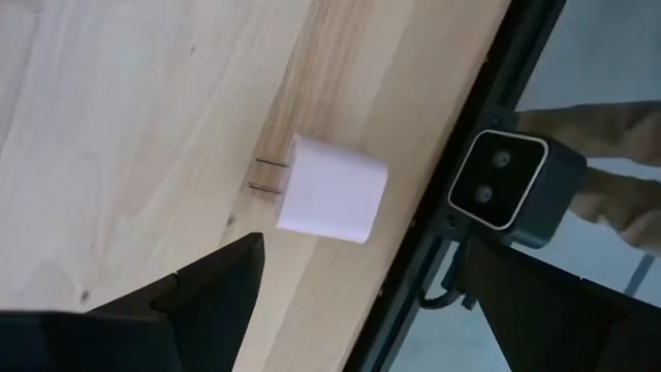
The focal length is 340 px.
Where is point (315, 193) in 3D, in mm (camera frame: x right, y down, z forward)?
(-8, 2, 152)

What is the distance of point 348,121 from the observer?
6.82 inches

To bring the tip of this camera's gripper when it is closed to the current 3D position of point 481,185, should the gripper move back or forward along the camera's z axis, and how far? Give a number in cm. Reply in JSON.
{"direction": "forward", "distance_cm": 5.0}

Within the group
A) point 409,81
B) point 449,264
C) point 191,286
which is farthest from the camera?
point 449,264

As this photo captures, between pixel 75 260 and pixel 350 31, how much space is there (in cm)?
17.2

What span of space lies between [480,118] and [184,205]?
162mm

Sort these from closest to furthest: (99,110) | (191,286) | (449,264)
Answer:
1. (191,286)
2. (99,110)
3. (449,264)

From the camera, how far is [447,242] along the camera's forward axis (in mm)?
196

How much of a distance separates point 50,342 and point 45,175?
0.15 meters

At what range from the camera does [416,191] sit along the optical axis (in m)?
0.19

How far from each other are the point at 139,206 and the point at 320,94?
102 mm

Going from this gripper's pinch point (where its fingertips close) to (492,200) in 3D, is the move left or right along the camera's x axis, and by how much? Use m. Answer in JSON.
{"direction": "right", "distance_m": 0.062}

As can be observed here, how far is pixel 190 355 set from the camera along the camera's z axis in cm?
6.5

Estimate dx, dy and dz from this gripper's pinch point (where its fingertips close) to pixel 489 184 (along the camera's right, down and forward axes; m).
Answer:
(0.063, -0.021, 0.046)

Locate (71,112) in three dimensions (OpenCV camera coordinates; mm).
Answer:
(-113, -33, 143)

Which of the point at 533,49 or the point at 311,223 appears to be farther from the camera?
the point at 533,49

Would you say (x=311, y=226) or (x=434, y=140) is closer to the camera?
(x=311, y=226)

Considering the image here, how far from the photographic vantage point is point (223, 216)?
0.555 ft

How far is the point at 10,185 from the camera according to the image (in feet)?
0.47

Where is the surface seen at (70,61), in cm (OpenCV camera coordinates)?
(-11.0, -5.4, 13.9)

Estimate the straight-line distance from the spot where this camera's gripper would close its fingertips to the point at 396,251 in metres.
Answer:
0.10

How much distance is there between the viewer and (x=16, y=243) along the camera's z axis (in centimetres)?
14.9

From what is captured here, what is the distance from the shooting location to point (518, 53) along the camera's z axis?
182mm

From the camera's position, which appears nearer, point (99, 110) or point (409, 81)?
point (99, 110)

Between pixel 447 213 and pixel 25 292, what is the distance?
21.3 cm

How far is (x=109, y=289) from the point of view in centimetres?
16.4

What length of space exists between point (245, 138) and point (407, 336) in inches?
6.11
